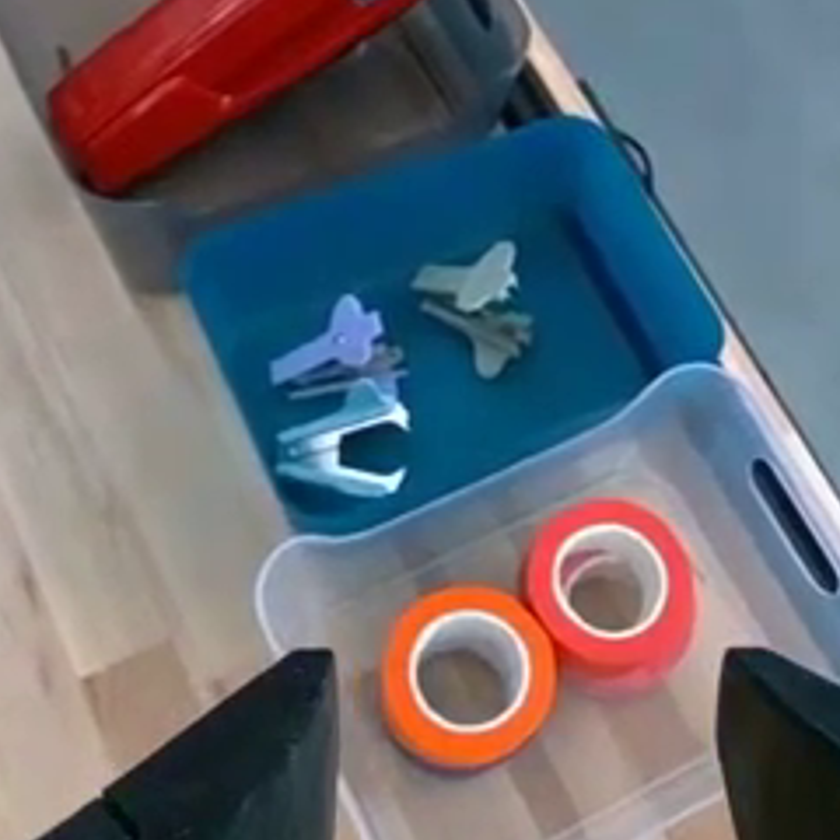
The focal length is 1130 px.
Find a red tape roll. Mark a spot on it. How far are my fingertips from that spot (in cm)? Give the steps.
Where the fingertips would meet: pixel (548, 687), depth ≈ 10.9 cm
Red tape roll: pixel (607, 533), depth ≈ 42.1 cm
Ahead = object depth − fingertip depth = 42.1 − 10.9 = 31.2 cm
Right of the fingertips ≈ 5.2 cm
Down from the fingertips ≈ -0.4 cm
Distance = √(ahead² + right² + down²) = √(31.2² + 5.2² + (-0.4)²) = 31.6 cm
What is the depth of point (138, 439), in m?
0.471
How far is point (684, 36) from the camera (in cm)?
170.7
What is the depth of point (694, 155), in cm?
162.9
